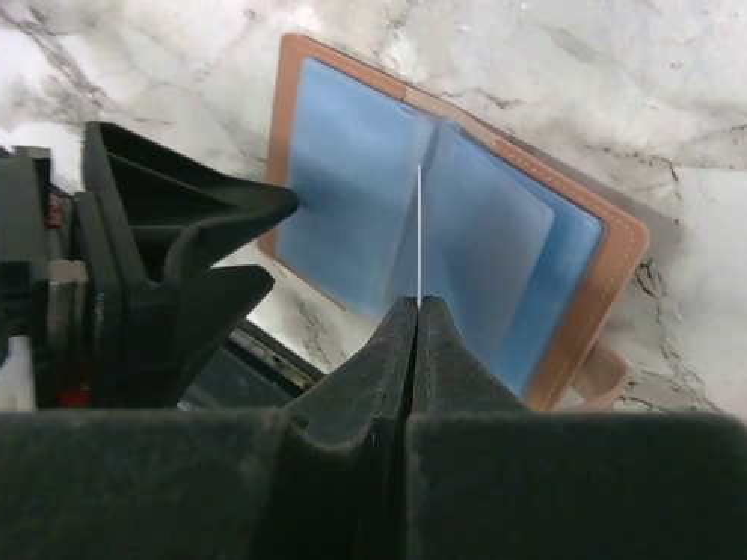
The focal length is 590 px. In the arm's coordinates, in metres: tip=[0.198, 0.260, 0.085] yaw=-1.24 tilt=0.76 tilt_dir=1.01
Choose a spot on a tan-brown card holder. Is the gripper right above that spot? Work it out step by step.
Tan-brown card holder: pixel (598, 373)
Going straight down, the gripper lands at: (515, 247)
Error right in the picture ≈ 0.027 m
Error up in the picture ≈ -0.044 m
Picture right, in the arm's axes = (cos(yaw), sin(yaw)) = (cos(-1.24), sin(-1.24)) = (0.325, -0.946)
Picture up, in the arm's axes = (-sin(yaw), cos(yaw)) = (0.946, 0.325)
Move = error right × picture right + error up × picture up = 0.027 × (0.325, -0.946) + (-0.044) × (0.946, 0.325) = (-0.033, -0.040) m
Target = tip + move = (0.198, 0.260) + (-0.033, -0.040) = (0.165, 0.220) m
Length of the move = √((-0.033)² + (-0.040)²) = 0.052 m
Lined up (within 0.02 m)? 0.052 ≥ 0.02, so no
